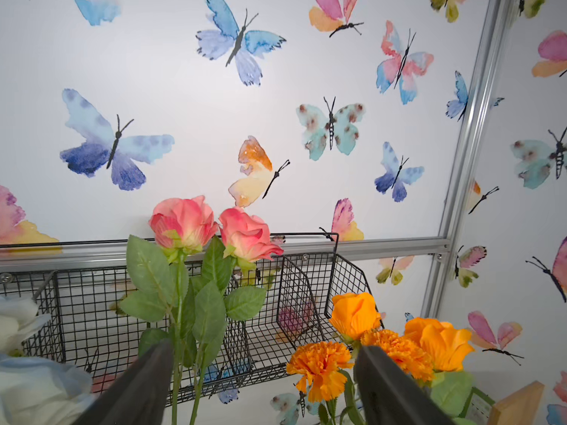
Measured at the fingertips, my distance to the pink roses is 20.3 centimetres.
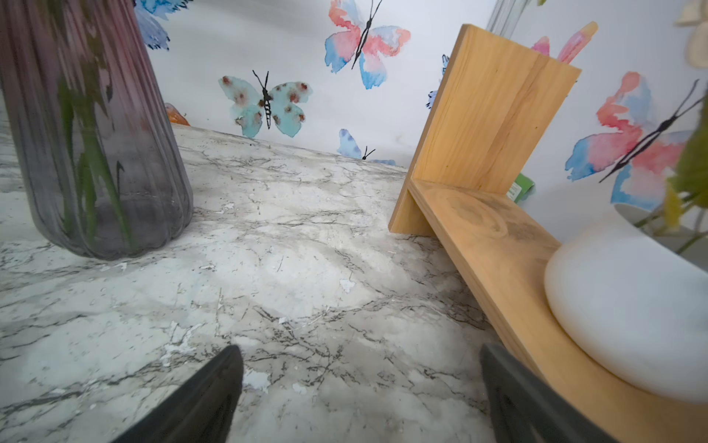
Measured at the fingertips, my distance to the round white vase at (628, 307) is 15.2 centimetres.
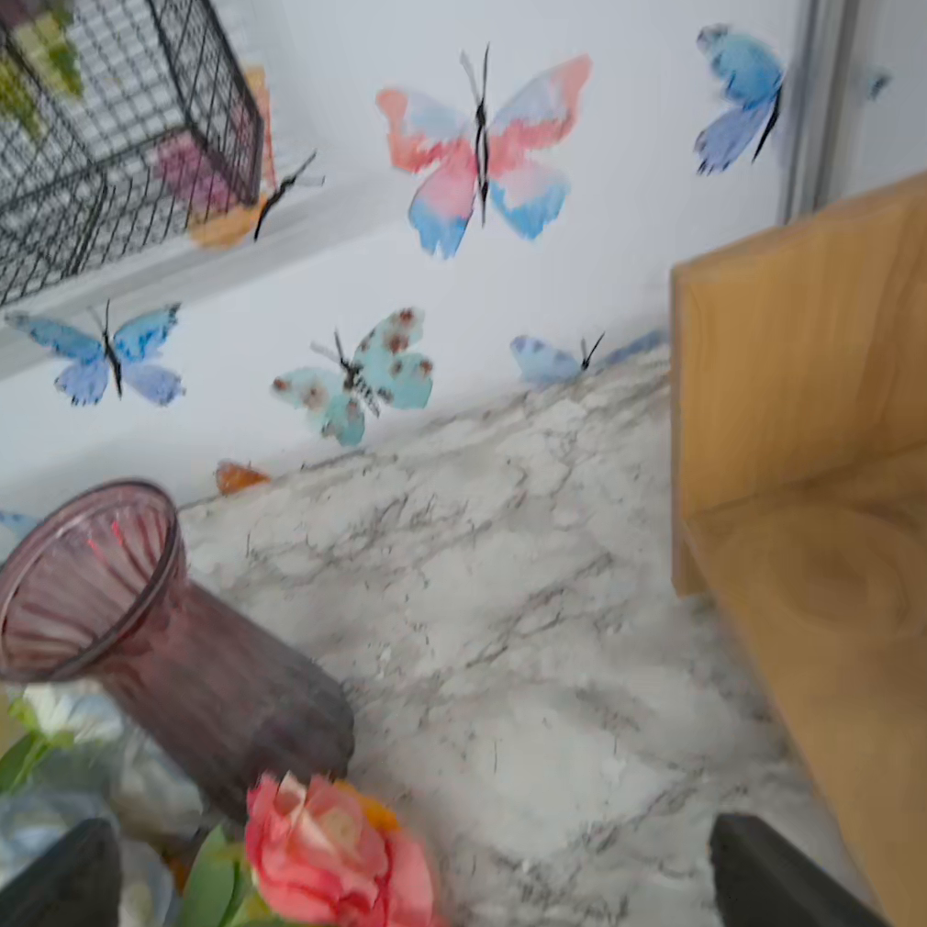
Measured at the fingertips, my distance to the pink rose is 21.4 centimetres.
